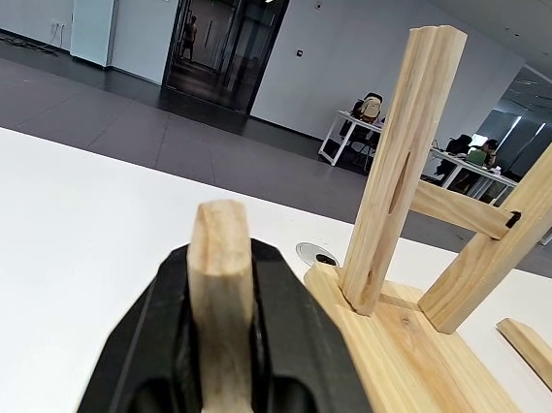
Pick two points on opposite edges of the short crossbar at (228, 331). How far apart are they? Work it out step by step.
Physical size ≈ 1.1 cm
Edges: (198, 333), (249, 330)
Size in pixels = sqrt((249 - 198)^2 + (333 - 330)^2) = 51 px
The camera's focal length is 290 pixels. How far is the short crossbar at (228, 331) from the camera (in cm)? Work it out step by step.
Depth = focal length * physical size / size in pixels = 290 * 1.1 / 51 = 6.3 cm
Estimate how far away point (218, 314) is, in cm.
6.3
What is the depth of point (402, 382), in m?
0.223
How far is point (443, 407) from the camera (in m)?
0.216
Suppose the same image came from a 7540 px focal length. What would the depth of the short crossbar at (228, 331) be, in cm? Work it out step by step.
Depth = focal length * physical size / size in pixels = 7540 * 1.1 / 51 = 162.6 cm
